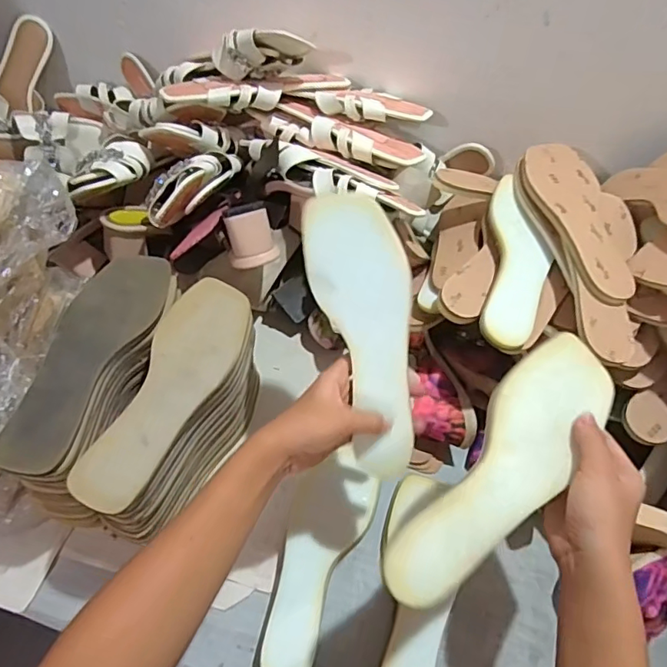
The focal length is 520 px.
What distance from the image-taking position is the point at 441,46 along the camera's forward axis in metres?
0.665

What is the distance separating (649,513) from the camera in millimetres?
501

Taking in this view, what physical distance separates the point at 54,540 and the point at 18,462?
173 mm

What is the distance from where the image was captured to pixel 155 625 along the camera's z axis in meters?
0.337

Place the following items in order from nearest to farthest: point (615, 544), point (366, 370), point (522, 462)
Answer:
point (615, 544), point (522, 462), point (366, 370)

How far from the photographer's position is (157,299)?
1.757 feet

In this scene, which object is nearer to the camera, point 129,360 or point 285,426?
point 285,426

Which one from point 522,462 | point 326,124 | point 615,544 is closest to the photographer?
point 615,544

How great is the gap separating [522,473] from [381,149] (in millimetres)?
435

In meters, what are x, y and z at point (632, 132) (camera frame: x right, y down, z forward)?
(0.381, -0.256, 0.663)

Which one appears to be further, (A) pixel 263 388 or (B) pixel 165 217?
(A) pixel 263 388

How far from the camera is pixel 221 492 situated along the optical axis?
0.380m

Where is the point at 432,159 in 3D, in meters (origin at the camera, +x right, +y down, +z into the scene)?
(0.140, -0.248, 0.739)

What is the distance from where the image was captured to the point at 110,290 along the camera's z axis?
52.9 cm

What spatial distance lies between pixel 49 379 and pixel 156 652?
25.5 centimetres

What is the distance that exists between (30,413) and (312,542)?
29.2 cm

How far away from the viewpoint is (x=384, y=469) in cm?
43.8

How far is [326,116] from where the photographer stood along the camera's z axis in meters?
0.671

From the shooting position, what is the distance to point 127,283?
21.09 inches

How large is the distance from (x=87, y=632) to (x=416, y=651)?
1.035ft

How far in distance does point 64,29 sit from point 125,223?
1.384 ft

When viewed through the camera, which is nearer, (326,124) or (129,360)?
(129,360)

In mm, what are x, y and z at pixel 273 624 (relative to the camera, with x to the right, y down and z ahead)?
(-57, 276, 494)
